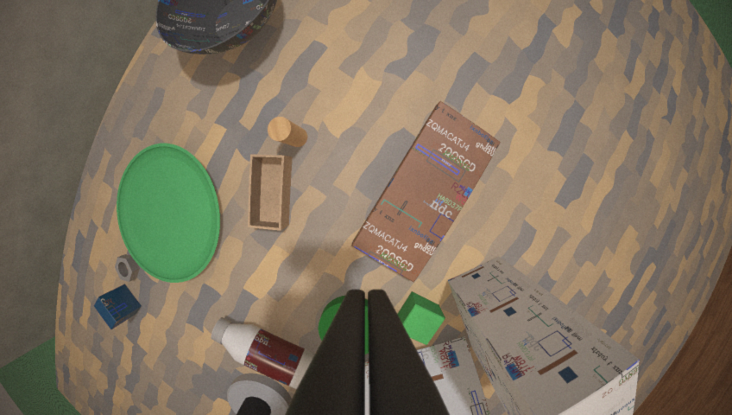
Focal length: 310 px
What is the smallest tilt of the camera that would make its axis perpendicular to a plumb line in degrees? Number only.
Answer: 83
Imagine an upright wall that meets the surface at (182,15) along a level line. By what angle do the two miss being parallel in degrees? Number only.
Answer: 26
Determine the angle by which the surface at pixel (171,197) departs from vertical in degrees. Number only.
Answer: 90
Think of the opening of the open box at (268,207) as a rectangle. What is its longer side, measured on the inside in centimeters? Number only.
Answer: 7
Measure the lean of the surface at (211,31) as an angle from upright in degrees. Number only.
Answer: 38
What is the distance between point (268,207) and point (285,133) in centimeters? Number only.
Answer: 10
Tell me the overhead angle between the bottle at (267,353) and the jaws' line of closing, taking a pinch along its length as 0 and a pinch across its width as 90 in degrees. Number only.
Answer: 24
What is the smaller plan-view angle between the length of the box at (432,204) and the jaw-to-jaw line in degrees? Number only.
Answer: 58
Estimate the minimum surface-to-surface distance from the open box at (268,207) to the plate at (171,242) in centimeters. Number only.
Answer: 4
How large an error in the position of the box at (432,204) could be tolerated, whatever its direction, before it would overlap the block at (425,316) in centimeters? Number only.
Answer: 2
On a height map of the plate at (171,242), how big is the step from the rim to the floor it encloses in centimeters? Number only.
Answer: 1
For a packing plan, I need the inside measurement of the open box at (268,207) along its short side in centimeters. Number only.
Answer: 3
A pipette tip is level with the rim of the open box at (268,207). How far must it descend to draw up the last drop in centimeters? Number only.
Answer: 3
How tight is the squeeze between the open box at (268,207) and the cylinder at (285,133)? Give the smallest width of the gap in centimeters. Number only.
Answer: 1
